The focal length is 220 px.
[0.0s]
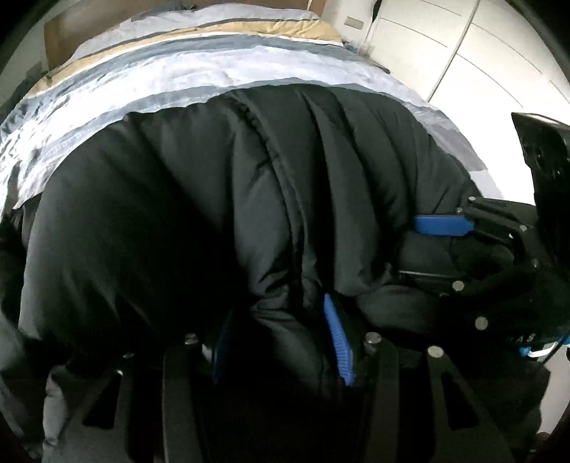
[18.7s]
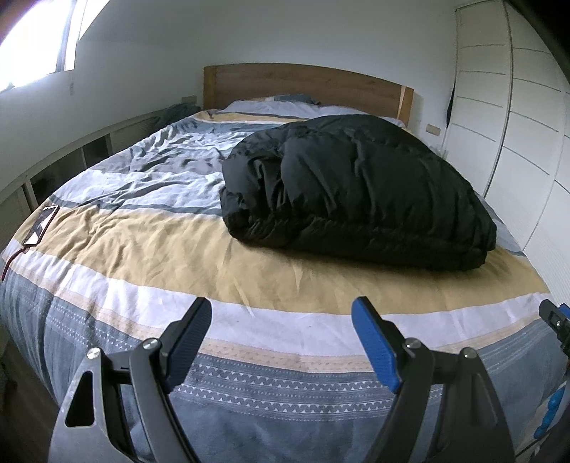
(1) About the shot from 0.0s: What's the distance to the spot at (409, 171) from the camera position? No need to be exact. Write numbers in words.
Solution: fifteen centimetres
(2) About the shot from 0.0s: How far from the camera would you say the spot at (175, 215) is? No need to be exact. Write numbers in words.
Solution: ten centimetres
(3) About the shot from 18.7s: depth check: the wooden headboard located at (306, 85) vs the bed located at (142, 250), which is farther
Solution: the wooden headboard
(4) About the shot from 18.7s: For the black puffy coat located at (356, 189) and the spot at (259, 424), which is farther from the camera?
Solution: the black puffy coat located at (356, 189)
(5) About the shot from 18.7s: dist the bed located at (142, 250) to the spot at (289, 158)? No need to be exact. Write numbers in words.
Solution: twenty-eight centimetres
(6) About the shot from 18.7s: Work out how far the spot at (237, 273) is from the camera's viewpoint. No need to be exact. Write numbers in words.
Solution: twenty-nine centimetres
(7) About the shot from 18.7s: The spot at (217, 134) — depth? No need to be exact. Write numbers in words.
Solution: one hundred three centimetres
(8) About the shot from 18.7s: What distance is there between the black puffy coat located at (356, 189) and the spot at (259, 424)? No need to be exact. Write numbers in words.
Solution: twenty-nine centimetres
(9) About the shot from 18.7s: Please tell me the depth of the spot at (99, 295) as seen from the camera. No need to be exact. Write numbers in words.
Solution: twenty-three centimetres
